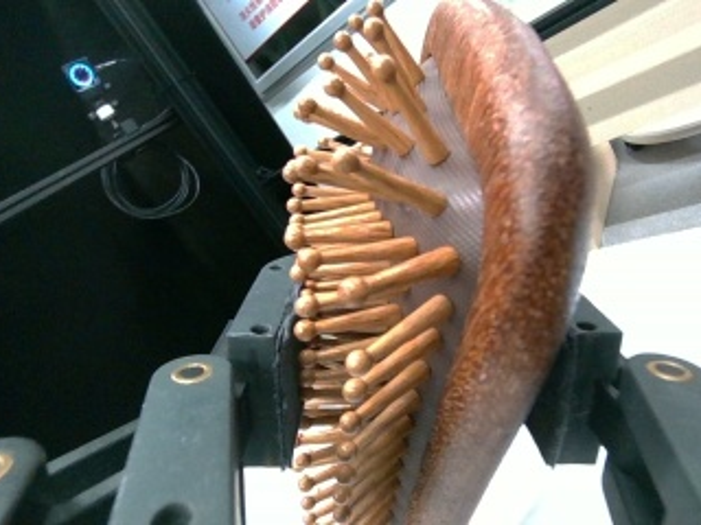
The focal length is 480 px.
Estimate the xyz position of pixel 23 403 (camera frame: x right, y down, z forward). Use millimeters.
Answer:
(-782, 338, 1151)

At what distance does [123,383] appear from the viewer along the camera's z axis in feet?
4.304

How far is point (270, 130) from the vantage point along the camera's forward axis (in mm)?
1519

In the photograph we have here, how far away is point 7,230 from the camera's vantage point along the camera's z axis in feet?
3.814

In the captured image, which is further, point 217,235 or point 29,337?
point 217,235

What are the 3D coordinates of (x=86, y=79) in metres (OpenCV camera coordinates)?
(-0.712, -0.494, 1.295)

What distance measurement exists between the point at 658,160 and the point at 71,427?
194.7 cm

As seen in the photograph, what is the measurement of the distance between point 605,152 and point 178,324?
4.990ft

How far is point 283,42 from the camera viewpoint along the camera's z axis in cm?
147.2

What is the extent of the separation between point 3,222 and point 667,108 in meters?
1.583

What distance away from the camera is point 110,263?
1331 mm

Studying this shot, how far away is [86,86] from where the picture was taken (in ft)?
4.253

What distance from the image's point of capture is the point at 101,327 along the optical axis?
1.292m

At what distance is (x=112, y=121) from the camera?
134.0 cm

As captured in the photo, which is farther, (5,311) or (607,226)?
(607,226)

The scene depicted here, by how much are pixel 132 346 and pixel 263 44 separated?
996 millimetres

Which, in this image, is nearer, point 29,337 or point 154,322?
point 29,337
